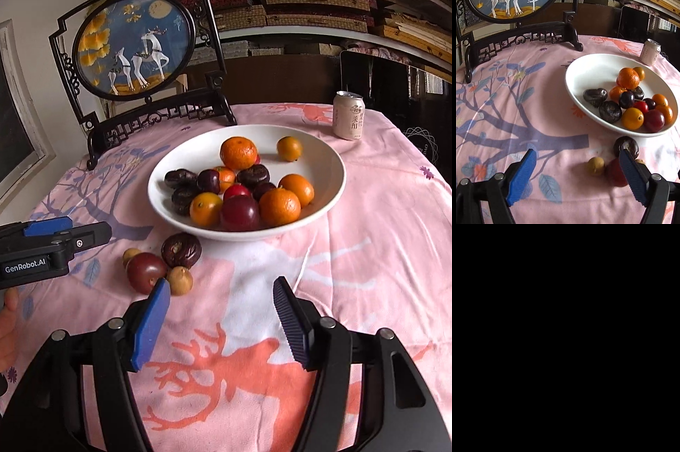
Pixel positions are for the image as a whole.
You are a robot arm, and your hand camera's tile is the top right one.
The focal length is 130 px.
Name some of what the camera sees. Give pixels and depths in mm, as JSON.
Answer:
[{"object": "drink can", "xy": [651, 51], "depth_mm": 347}, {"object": "large orange", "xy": [628, 78], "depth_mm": 218}, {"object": "white plate", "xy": [594, 71], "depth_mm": 305}, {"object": "passion fruit", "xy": [626, 145], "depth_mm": 174}, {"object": "red plum", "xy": [614, 175], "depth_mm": 138}]

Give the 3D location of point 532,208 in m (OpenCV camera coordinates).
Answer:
(-0.047, 0.121, 0.129)

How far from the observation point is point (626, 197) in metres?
0.138

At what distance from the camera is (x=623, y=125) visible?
0.198 metres

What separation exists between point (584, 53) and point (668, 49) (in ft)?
5.733

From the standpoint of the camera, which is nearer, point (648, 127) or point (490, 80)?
point (648, 127)

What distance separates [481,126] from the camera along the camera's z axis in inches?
8.14

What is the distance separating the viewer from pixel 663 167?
0.163 metres

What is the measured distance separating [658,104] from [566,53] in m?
0.306

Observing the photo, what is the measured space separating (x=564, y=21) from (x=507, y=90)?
30.9 centimetres

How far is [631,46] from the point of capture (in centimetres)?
49.7

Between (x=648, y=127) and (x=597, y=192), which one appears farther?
(x=648, y=127)

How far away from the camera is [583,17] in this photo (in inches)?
34.47

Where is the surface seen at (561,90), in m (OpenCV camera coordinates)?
(-0.013, -0.043, 0.264)

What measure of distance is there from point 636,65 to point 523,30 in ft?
1.174

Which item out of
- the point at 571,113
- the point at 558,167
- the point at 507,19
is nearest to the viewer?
the point at 558,167

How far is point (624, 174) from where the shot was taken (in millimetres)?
95

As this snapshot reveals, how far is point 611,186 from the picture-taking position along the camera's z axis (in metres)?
0.151
